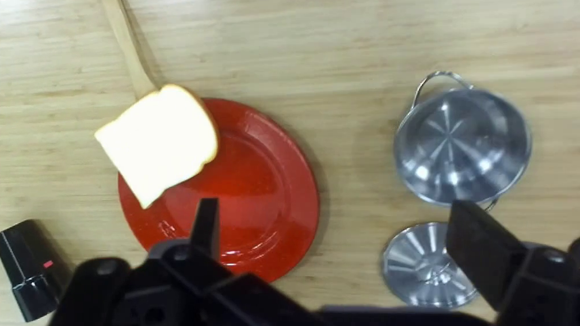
Compute the norm of the vector from the flat wooden handle seen at column 121, row 29 to the round steel lid seen at column 426, row 267. Answer in centimeters.
43.8 cm
What's the length of the vector from the spot at pixel column 239, row 169 to the round red plate seen at column 259, row 190 (centimeters)?
roughly 3.5 cm
Give the depth of the flat wooden handle seen at column 121, row 29 relative to the camera. Answer in centimeters.
47.0 cm from the camera.
What is the depth value of the round red plate seen at column 259, row 190 (centimeters)?
The depth is 51.7 cm.
